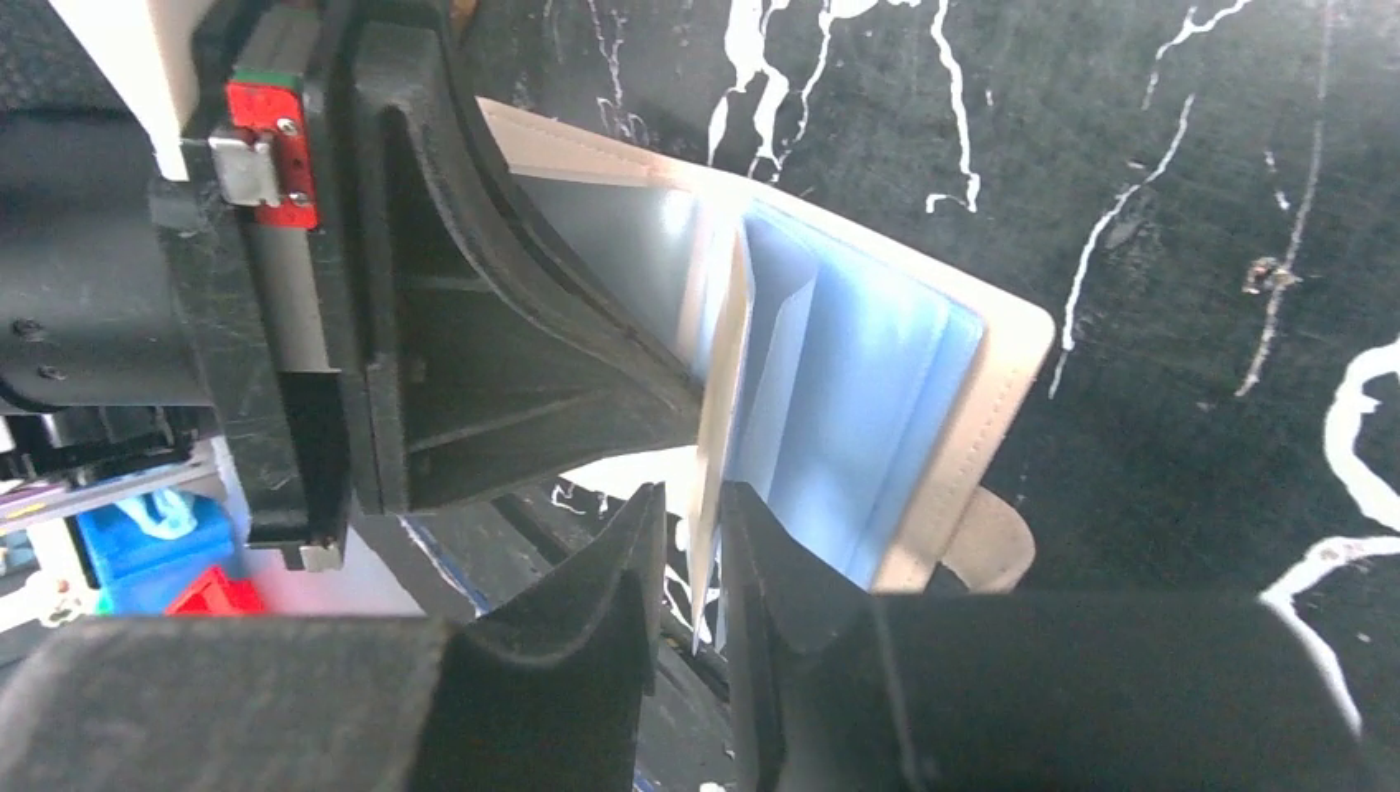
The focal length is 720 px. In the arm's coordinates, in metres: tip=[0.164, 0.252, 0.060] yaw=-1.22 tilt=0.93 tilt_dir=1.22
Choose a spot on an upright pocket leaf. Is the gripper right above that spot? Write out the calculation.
Upright pocket leaf: pixel (722, 380)
Where the gripper would land: (781, 438)
Gap right in the picture ≈ -0.013 m
Gap up in the picture ≈ 0.013 m
Picture right, in the arm's axes = (cos(yaw), sin(yaw)) = (cos(-1.22), sin(-1.22)) = (0.344, -0.939)
Picture up, in the arm's axes = (-sin(yaw), cos(yaw)) = (0.939, 0.344)
Move = gap right × picture right + gap up × picture up = -0.013 × (0.344, -0.939) + 0.013 × (0.939, 0.344) = (0.008, 0.017) m
New position = tip + move = (0.164, 0.252) + (0.008, 0.017) = (0.172, 0.269) m
Distance to move = √(0.008² + 0.017²) = 0.019 m
Lined up (within 0.02 m)? 0.019 < 0.02, so yes
